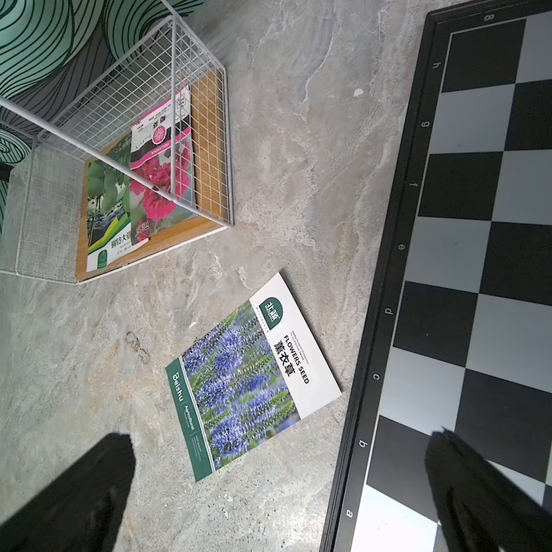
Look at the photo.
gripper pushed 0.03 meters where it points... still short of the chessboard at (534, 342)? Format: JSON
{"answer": true}

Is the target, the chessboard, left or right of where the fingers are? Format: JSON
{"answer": "right"}

